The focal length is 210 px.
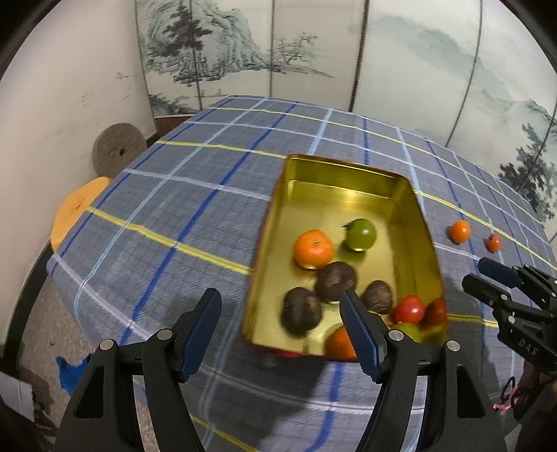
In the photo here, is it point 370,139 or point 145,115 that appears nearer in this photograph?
point 370,139

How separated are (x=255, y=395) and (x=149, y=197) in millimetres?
300

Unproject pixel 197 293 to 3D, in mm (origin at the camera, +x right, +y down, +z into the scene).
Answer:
(-82, 59, 199)

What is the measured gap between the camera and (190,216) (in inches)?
10.29

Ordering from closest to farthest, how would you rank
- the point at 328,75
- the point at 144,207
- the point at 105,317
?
1. the point at 105,317
2. the point at 144,207
3. the point at 328,75

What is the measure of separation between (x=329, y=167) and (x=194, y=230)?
0.194m

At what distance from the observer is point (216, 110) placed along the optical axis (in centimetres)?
50.6

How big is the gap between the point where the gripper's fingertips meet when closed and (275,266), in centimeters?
9.1

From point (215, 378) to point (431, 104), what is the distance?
108.9 cm

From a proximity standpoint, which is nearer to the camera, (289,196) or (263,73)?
(289,196)

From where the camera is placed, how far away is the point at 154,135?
1431 millimetres

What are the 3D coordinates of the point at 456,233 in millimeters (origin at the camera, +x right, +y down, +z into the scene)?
(266, -4, 240)

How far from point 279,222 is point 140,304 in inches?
7.41

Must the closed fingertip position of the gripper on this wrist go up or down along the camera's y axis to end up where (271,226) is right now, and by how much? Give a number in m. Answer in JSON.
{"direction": "up", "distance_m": 0.044}

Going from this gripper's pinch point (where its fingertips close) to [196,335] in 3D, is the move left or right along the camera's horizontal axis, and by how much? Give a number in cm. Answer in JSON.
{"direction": "left", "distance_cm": 3.3}

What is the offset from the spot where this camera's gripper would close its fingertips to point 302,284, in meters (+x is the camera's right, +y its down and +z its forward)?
(0.023, 0.015, 0.079)

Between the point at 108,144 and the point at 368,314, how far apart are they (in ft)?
5.313

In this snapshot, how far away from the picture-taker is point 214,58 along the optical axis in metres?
0.886

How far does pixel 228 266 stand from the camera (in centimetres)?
22.0

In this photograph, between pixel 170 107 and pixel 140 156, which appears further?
pixel 170 107

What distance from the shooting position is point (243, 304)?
0.196 metres

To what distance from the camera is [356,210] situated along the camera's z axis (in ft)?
0.909

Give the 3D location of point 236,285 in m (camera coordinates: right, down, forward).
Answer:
(-0.043, 0.051, 0.207)

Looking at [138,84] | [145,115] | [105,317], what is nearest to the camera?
[105,317]

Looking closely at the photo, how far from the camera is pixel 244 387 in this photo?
0.482ft

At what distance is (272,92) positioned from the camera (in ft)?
3.273

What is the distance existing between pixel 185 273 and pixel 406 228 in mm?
279
